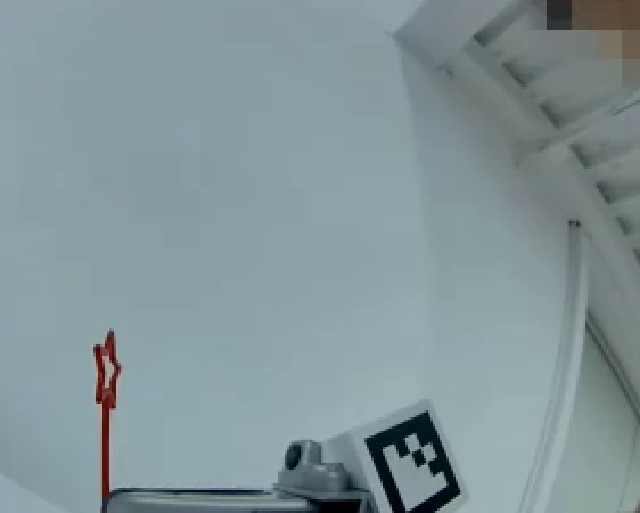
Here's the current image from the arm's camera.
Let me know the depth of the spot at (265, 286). 70.2 centimeters.
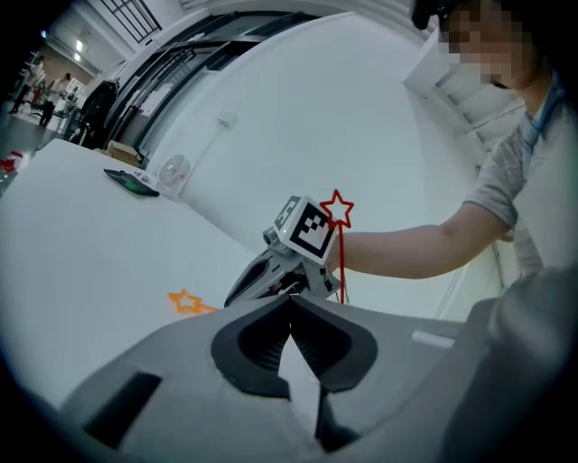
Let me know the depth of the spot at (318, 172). 61.2 centimeters.
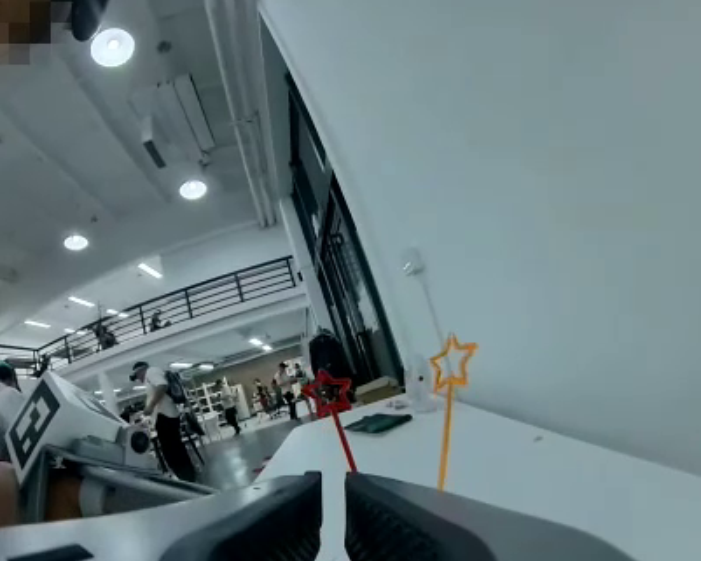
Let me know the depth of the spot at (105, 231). 460.5 centimeters.
